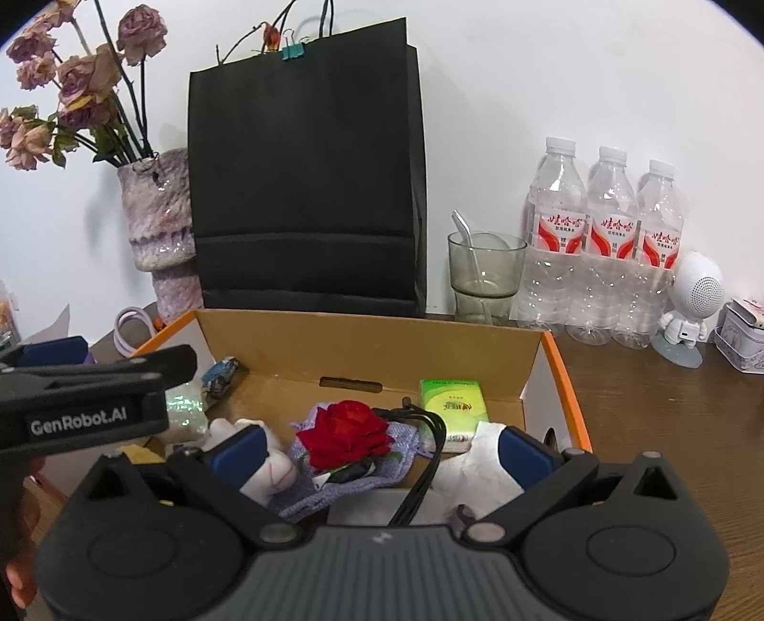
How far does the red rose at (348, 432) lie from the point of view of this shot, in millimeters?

212 millimeters

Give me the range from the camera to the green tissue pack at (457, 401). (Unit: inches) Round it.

11 inches

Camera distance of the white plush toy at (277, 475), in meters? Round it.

0.20 meters

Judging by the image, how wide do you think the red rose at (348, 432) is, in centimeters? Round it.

5 centimeters

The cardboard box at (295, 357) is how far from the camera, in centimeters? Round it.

33 centimeters

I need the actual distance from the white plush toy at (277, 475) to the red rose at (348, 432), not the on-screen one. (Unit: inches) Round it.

2 inches

